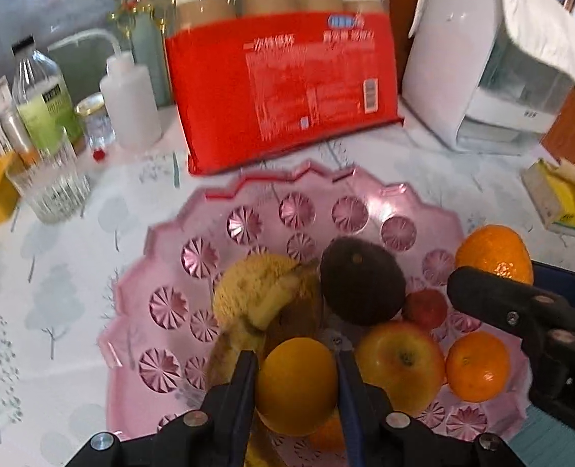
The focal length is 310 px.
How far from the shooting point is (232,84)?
0.878ft

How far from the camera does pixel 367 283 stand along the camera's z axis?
178mm

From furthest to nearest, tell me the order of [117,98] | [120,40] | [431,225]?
1. [120,40]
2. [117,98]
3. [431,225]

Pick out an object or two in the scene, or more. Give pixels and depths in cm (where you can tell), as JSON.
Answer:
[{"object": "apple", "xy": [400, 367], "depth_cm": 15.9}, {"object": "white appliance", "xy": [486, 65], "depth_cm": 27.5}, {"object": "small mandarin", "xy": [477, 367], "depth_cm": 14.7}, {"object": "pink glass fruit plate", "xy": [202, 263]}, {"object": "small red fruit", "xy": [426, 307], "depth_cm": 19.5}, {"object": "dark avocado", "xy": [362, 281], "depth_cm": 17.6}]

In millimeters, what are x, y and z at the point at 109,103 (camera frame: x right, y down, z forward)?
(-206, -162, 303)

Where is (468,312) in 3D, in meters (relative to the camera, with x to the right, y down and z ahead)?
(0.070, 0.028, 0.103)

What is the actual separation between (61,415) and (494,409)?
0.322 metres

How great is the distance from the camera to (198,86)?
0.850 ft

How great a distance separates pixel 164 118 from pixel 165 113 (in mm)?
15

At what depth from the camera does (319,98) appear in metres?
0.317

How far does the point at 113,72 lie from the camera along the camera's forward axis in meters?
0.282

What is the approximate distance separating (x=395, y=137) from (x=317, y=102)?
14.3 cm

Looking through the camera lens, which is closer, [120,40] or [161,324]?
[161,324]

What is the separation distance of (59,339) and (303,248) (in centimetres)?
23.0

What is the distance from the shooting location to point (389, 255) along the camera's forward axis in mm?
199

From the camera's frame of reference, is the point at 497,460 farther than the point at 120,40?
No

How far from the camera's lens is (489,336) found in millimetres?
156

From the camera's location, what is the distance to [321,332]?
0.225m
